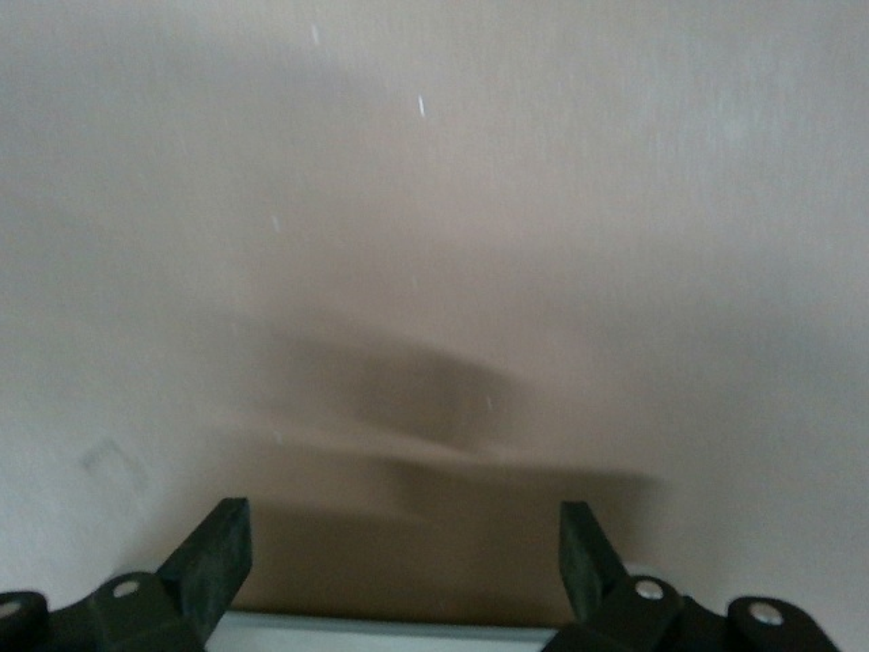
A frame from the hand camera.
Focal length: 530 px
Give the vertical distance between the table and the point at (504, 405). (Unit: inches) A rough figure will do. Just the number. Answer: 0
